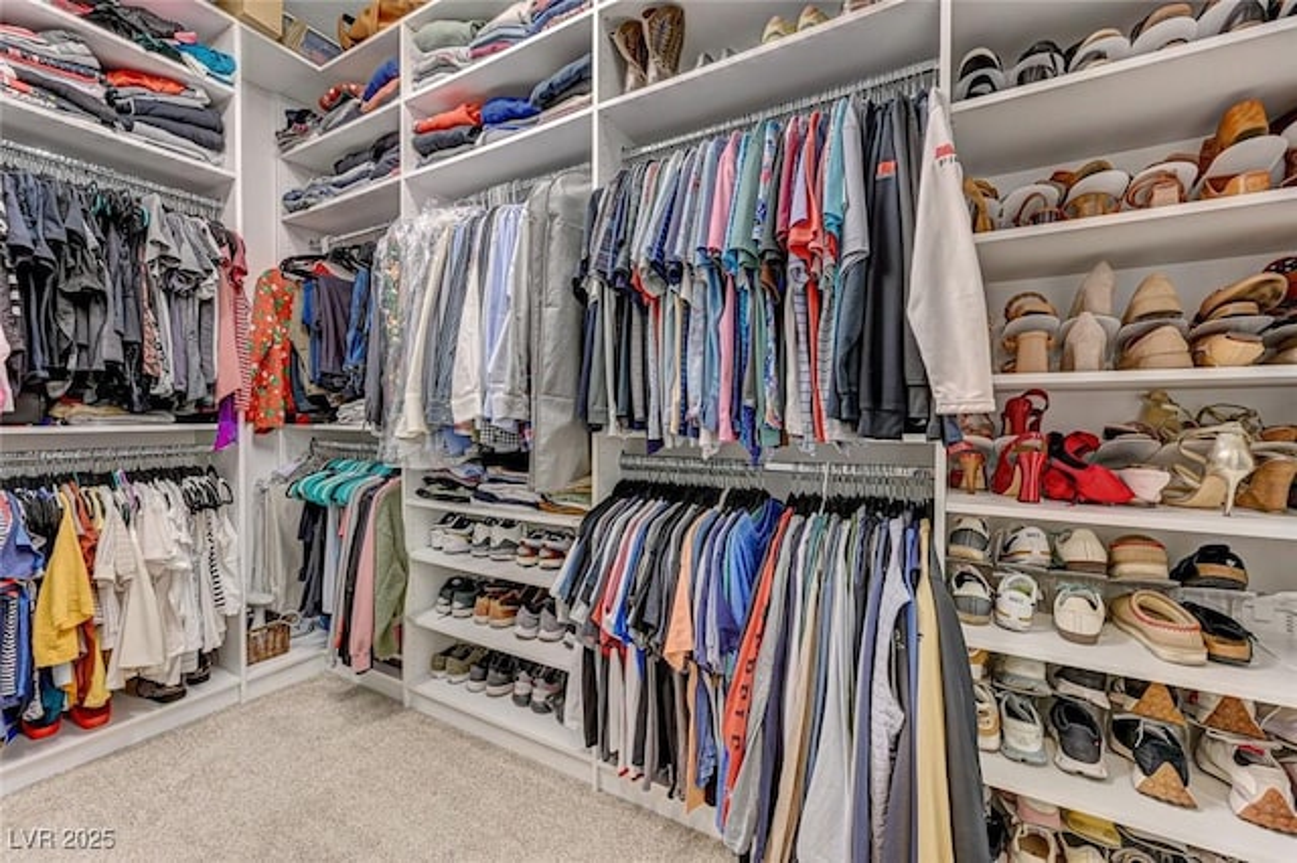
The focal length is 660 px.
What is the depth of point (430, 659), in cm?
235.1
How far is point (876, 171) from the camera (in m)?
1.399
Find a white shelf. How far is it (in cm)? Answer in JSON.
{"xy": [507, 69], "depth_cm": 206.7}
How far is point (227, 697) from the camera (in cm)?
232.9
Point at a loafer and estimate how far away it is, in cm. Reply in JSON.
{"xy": [1160, 626], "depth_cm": 134.8}
